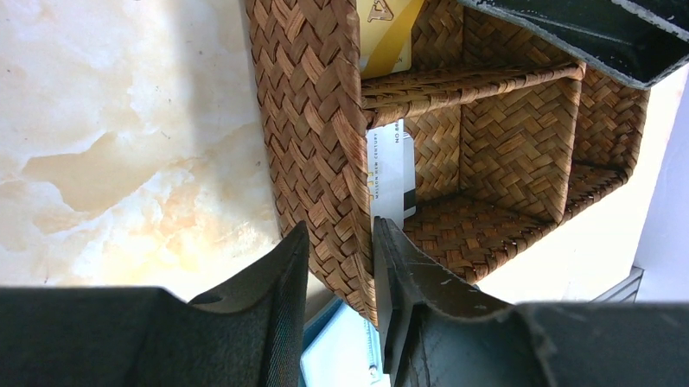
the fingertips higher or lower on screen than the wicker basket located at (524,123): lower
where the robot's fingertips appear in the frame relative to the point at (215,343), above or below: above
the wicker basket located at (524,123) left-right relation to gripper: right
